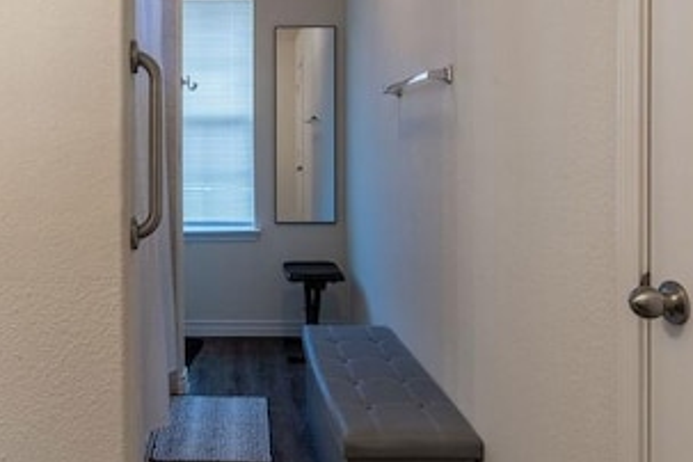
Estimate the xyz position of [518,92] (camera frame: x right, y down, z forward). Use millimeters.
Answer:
(405, -346, 1738)

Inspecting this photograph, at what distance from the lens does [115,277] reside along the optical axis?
1.30 m

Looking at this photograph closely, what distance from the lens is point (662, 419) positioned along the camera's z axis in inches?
49.5

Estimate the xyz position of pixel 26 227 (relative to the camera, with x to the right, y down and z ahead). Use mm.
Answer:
(-635, -4, 1265)

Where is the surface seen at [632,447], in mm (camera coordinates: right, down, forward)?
(468, 357, 1321)

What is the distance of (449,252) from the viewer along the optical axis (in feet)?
7.65

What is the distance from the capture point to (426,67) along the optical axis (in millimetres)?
2517

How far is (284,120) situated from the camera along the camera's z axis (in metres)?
4.21

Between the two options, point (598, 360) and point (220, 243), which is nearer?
point (598, 360)

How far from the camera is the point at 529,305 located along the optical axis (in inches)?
68.6

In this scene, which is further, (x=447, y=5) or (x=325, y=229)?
(x=325, y=229)

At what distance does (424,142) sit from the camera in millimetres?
2576

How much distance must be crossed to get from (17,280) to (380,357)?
1713mm

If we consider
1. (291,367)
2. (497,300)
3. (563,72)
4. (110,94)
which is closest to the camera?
(110,94)

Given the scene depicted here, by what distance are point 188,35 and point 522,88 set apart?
286cm

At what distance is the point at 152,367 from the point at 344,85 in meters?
2.40

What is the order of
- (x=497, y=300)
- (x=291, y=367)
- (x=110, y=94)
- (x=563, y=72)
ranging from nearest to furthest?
(x=110, y=94) → (x=563, y=72) → (x=497, y=300) → (x=291, y=367)

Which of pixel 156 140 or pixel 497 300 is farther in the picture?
pixel 497 300

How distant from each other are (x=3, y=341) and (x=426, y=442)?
4.06 feet

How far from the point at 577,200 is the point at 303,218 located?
2.92 meters

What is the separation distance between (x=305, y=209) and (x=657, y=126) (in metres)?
3.19

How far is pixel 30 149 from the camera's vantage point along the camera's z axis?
49.2 inches

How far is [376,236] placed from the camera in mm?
3483
